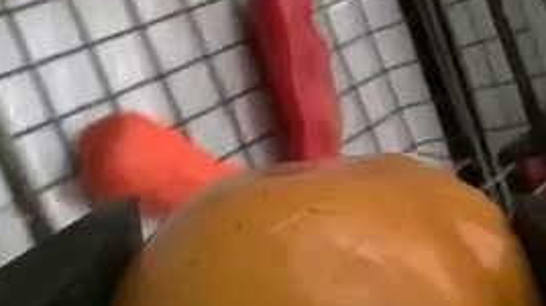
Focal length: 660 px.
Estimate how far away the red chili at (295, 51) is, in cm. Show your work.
True span ≈ 3.9 cm
Edge pixels: (257, 62), (327, 42)
Span in the image = √((327 − 257)² + (62 − 42)²) = 73 px
Depth = focal length × true span / span in the image = 660 × 3.9 / 73 = 35.3 cm
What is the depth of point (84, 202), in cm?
30.0
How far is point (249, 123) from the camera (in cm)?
35.7
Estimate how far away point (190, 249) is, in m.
0.089
